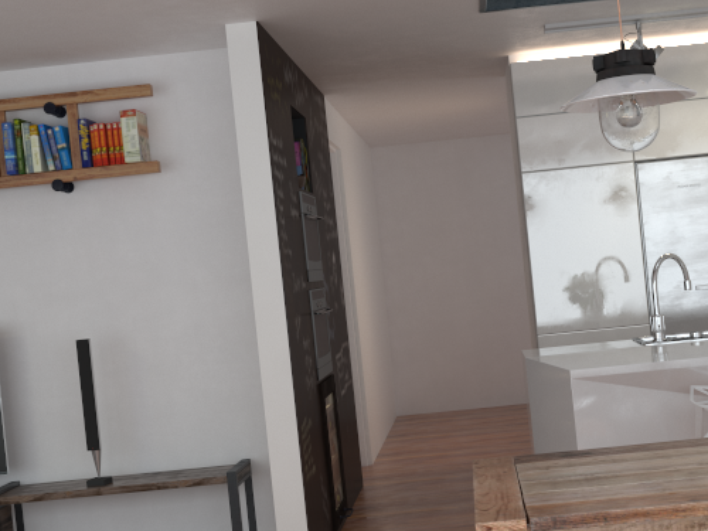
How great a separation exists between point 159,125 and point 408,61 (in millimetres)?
1578

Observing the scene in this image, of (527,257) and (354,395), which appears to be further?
(354,395)

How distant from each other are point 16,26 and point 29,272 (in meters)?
1.42

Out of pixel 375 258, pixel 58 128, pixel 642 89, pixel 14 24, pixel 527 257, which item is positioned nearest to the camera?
pixel 642 89

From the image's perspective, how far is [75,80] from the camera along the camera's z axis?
624cm

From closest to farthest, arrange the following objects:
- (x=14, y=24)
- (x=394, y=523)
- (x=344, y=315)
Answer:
(x=14, y=24)
(x=394, y=523)
(x=344, y=315)

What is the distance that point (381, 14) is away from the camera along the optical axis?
5.70 m

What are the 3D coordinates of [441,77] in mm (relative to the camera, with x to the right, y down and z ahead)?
(539, -1160, 7731)

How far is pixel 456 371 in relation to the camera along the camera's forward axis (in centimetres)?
1162

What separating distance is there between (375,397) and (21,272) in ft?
13.0

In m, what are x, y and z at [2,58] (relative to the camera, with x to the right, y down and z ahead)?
(-1.62, -0.96, 5.96)

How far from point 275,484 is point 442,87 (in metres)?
3.46

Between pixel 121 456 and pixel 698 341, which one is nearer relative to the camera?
pixel 698 341

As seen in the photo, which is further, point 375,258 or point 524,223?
point 375,258

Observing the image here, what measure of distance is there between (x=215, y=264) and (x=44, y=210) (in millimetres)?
881

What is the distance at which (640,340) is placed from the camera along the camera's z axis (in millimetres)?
5767

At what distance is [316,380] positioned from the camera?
249 inches

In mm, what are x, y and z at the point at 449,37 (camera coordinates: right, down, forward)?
(491, -1165, 6416)

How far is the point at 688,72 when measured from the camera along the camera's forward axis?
22.7 ft

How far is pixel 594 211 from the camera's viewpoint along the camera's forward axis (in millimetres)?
6959

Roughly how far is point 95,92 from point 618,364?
2791 mm

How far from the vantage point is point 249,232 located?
5613 mm

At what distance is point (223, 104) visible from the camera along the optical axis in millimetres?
6172
